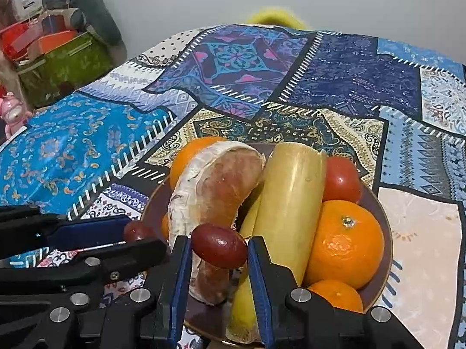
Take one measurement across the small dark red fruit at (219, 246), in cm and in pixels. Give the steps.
Physical size ≈ 1.7 cm
Opposite edges: (214, 265), (224, 228)
Size in the image = √((224 - 214)² + (265 - 228)²) = 38 px
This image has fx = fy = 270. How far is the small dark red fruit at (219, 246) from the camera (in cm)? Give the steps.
Depth = focal length · physical size / size in the image = 270 · 1.7 / 38 = 12.1 cm
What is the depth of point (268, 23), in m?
1.06
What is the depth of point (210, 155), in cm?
16.1
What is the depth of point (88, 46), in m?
1.26
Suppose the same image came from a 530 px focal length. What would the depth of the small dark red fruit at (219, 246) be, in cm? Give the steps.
Depth = focal length · physical size / size in the image = 530 · 1.7 / 38 = 23.7 cm
